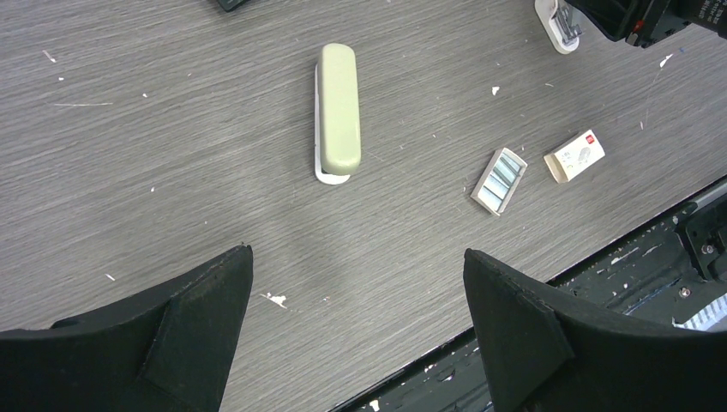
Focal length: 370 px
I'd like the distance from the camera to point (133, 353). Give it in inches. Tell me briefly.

Approximately 2.8 inches.

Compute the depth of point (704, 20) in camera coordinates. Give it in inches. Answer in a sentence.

It's roughly 10.1 inches from the lens.

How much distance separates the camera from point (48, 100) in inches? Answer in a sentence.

The camera is 10.4 inches from point (48, 100).

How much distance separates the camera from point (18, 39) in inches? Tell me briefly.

Around 10.3 inches.

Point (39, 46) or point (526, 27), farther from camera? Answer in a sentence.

That's point (526, 27).

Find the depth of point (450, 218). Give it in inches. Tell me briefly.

Maybe 13.3 inches.

